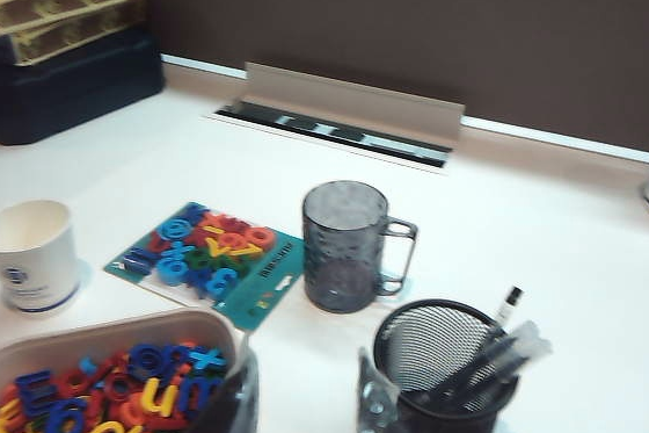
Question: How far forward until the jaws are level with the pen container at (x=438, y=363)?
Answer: 18.8 cm

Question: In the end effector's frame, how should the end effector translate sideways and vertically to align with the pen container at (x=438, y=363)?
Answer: 6.7 cm right, 24.5 cm down

